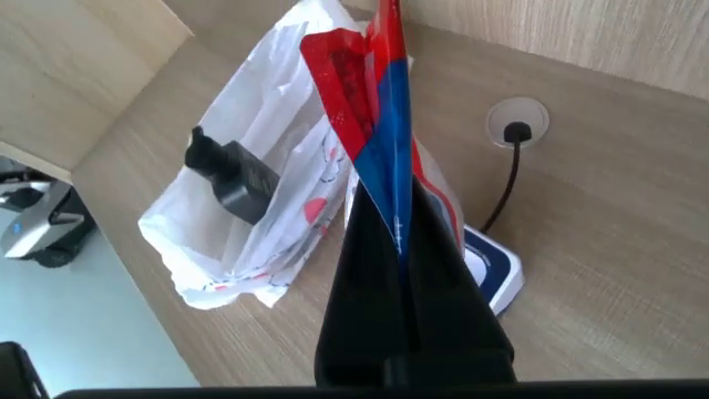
Is point (185, 293) further back in the scene than point (661, 70)? Yes
Is point (415, 255) further back in the scene than point (614, 167)? No
Is point (617, 266) further back in the scene than point (47, 60)? No
How far does point (435, 131) lie from the point of view of this shot? Tell me briefly. Close to 37.8 centimeters.
